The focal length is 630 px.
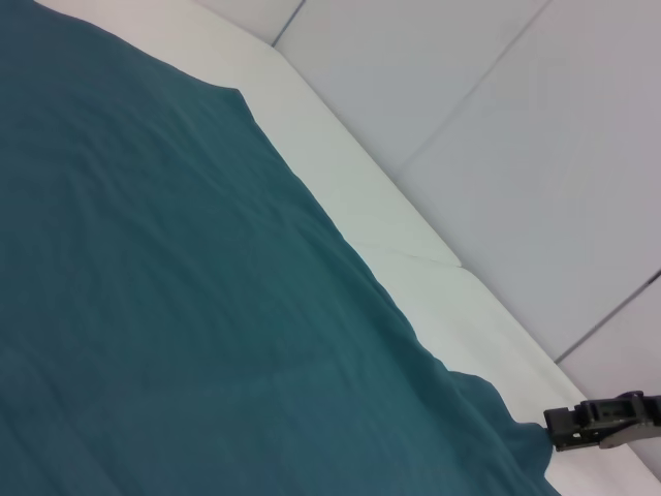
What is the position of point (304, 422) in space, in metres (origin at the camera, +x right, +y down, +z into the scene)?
(-0.012, 0.103, 0.382)

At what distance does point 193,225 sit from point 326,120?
0.590 metres

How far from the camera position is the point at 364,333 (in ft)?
1.731

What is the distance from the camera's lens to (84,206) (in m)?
0.399

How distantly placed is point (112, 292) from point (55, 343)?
0.192 ft

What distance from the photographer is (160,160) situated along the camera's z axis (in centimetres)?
51.6

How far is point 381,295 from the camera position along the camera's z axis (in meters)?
0.599

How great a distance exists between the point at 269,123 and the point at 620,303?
0.502 meters

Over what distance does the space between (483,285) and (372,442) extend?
541 mm

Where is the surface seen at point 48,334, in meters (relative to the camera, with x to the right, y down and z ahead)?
(-0.131, 0.039, 0.301)

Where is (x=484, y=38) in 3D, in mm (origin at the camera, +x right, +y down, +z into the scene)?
(234, -310, 921)

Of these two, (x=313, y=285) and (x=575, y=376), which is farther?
(x=575, y=376)

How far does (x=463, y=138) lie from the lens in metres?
0.942

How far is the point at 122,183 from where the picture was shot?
449mm

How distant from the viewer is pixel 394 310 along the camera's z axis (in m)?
0.589

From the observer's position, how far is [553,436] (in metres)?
0.585

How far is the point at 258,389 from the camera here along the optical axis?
1.236 ft

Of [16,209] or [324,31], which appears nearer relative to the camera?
[16,209]

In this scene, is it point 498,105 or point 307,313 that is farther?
point 498,105

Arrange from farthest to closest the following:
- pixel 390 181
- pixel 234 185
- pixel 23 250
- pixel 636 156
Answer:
pixel 390 181 → pixel 636 156 → pixel 234 185 → pixel 23 250

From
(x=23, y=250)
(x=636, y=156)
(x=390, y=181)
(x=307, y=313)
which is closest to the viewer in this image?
(x=23, y=250)

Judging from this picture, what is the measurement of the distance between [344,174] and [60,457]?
0.644 m

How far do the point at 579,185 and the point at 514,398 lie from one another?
13.13 inches
